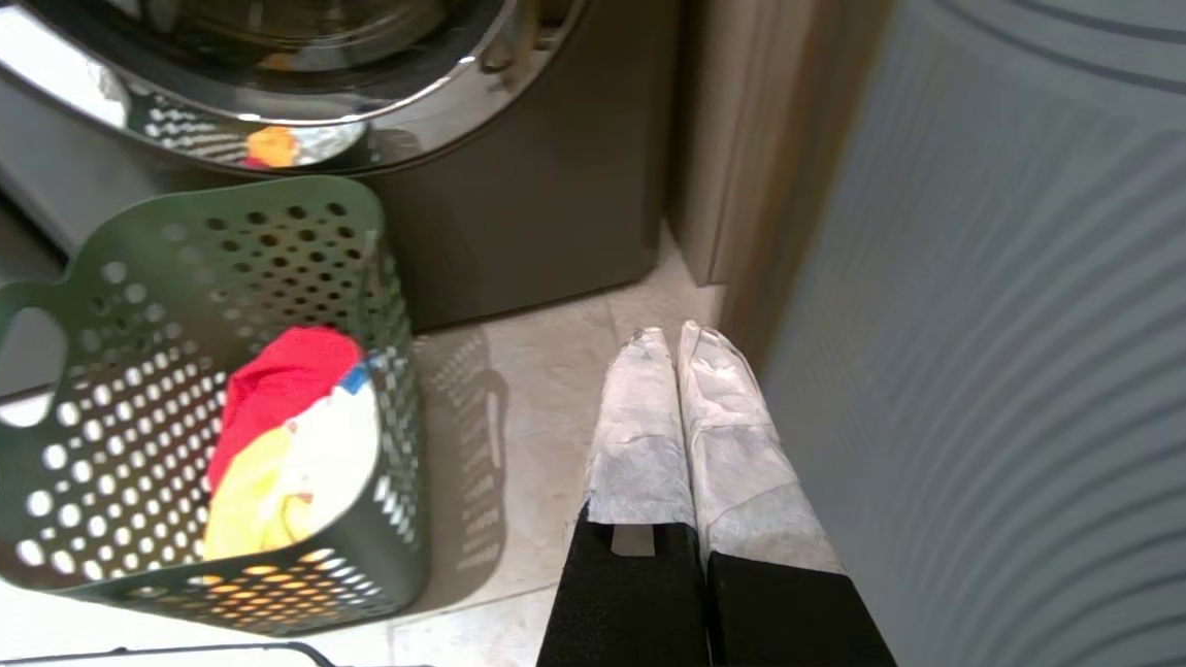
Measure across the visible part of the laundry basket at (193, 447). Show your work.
Actual span ≈ 39.9 cm
Edges: (158, 198), (219, 625)
Span in pixels = sqrt((219 - 158)^2 + (625 - 198)^2) = 431 px
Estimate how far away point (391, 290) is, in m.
0.646
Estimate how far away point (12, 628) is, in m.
0.707
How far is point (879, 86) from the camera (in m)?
0.310
